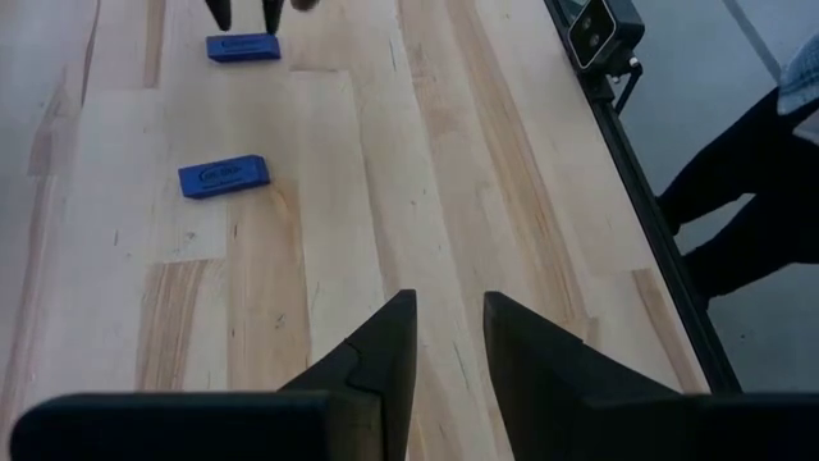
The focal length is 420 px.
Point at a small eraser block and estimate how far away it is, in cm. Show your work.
Pixel: (232, 174)
Endpoints: (180, 185), (266, 169)
Size in pixels = sqrt((266 - 180)^2 + (185 - 169)^2) = 87 px
Real size: about 4.9 cm
Distance from the camera = focal length * real size / size in pixels = 420 * 4.9 / 87 = 23.7 cm
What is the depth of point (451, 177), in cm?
28.1
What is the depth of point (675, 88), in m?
1.318
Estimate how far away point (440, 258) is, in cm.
25.5
